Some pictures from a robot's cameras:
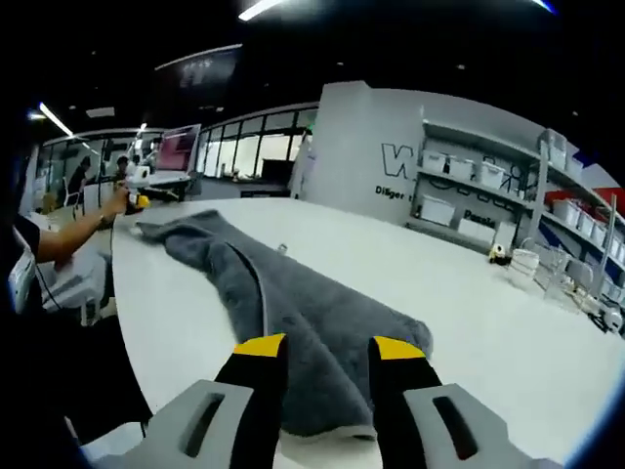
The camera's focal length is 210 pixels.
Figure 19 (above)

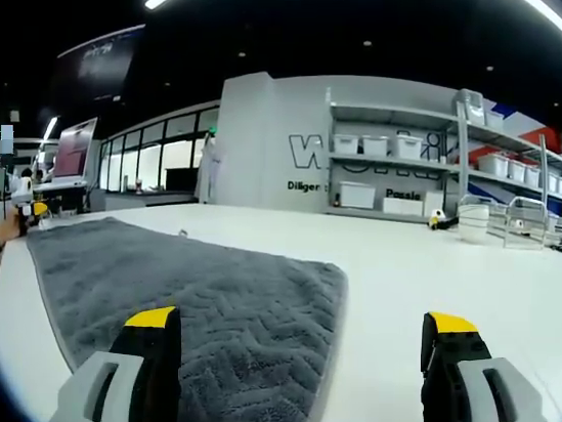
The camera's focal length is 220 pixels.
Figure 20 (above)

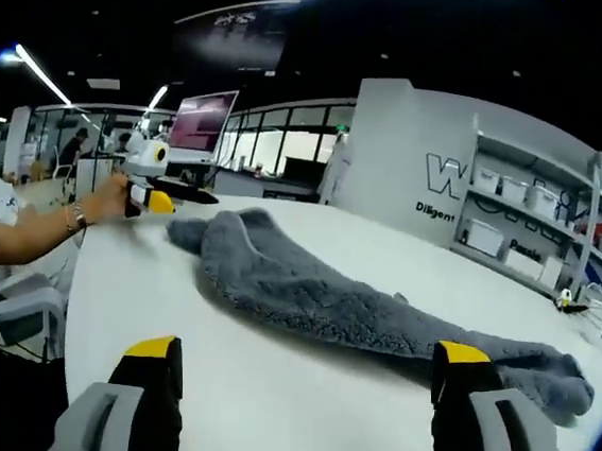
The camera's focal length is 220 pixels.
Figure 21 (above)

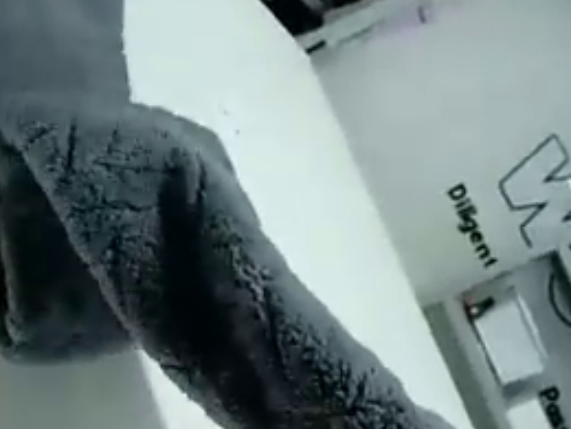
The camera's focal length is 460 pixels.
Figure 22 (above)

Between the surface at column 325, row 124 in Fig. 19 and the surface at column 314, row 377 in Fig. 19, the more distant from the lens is the surface at column 325, row 124 in Fig. 19.
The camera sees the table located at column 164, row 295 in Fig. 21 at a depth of 0.189 metres.
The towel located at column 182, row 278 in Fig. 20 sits 0.241 metres from the camera.
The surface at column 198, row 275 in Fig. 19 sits 0.306 metres from the camera.
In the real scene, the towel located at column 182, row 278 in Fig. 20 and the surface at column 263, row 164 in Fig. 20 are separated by 2.849 metres, point to point.
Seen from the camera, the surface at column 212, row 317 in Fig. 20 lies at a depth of 0.168 metres.
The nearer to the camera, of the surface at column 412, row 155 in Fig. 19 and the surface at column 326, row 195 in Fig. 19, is the surface at column 412, row 155 in Fig. 19.
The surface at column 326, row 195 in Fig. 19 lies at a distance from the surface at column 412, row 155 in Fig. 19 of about 1.442 metres.
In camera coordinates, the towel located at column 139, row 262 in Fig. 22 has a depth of 0.116 metres.
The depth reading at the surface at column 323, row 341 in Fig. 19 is 0.219 metres.
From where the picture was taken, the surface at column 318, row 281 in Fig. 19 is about 0.354 metres away.
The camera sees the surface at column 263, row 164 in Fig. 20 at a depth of 2.991 metres.
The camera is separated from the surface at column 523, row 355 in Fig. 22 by 1.942 metres.
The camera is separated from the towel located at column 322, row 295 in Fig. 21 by 0.191 metres.
